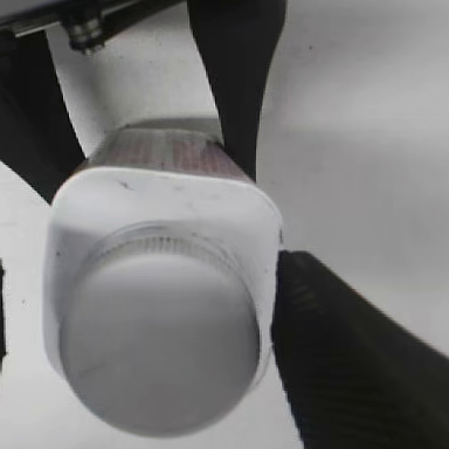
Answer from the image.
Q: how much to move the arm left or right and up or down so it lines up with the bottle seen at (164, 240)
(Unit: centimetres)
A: 0.5 cm to the right, then 1.4 cm up.
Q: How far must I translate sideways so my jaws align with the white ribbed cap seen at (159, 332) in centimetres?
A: 0.4 cm to the right.
